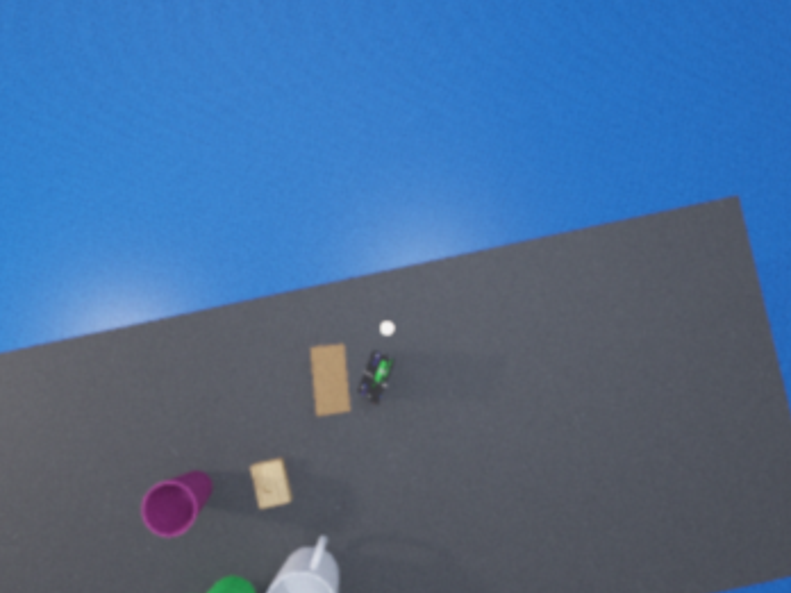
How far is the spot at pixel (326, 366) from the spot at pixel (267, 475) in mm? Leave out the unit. 187
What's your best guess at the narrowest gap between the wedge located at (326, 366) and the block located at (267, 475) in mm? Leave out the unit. 88
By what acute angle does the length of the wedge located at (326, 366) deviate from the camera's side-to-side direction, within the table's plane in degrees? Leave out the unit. 84
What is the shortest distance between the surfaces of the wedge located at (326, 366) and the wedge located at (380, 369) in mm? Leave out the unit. 14
